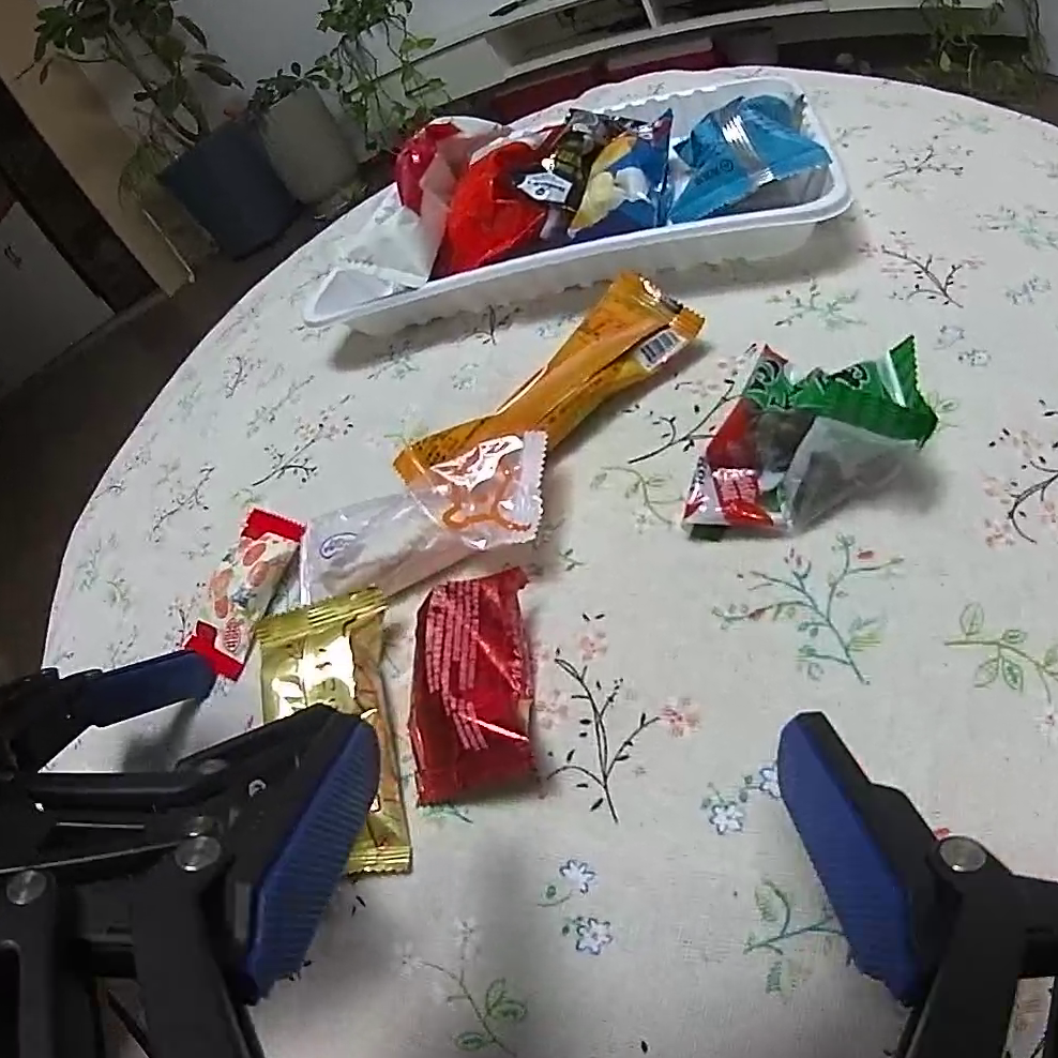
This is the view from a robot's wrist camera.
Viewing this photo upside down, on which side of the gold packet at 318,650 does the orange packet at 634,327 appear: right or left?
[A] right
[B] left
B
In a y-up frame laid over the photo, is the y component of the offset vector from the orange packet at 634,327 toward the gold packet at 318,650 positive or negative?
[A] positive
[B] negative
B
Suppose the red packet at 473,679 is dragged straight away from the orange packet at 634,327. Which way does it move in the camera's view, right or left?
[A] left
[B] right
A
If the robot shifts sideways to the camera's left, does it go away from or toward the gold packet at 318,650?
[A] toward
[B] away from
A
